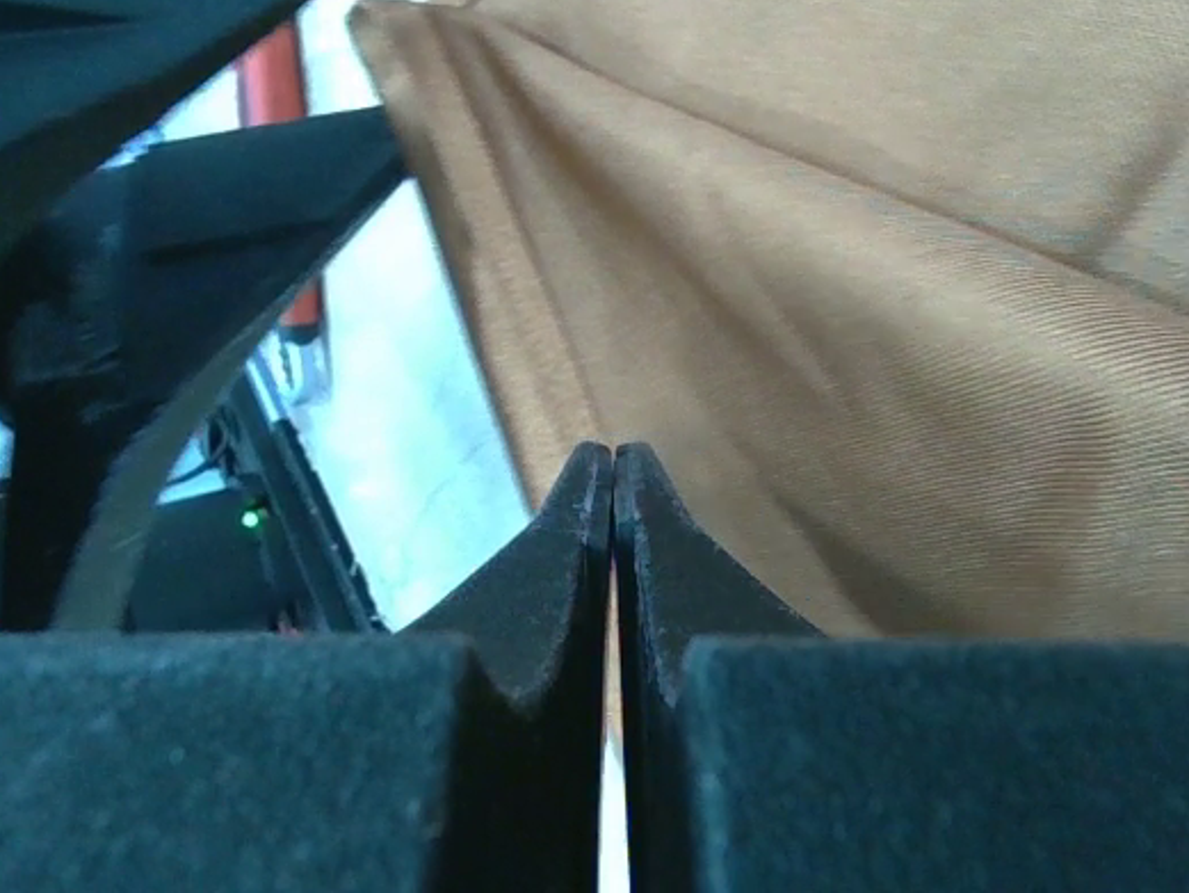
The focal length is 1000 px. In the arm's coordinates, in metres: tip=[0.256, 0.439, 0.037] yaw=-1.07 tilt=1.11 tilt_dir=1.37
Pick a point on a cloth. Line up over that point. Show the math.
Cloth: pixel (984, 133)
Where the gripper would land: (687, 444)
Error right in the image: about 0.043 m
Error up in the image: about 0.050 m
Image right, in the arm's axes = (cos(yaw), sin(yaw)) = (cos(-1.07), sin(-1.07)) = (0.480, -0.877)
Image up, in the arm's axes = (-sin(yaw), cos(yaw)) = (0.877, 0.480)
Move = error right * image right + error up * image up = 0.043 * (0.480, -0.877) + 0.050 * (0.877, 0.480) = (0.064, -0.014) m
Goal = tip + move = (0.256, 0.439) + (0.064, -0.014) = (0.320, 0.425) m
Length of the move = sqrt(0.064^2 + (-0.014)^2) = 0.066 m
Lined up before moving (within 0.02 m)? 0.066 >= 0.02, so no
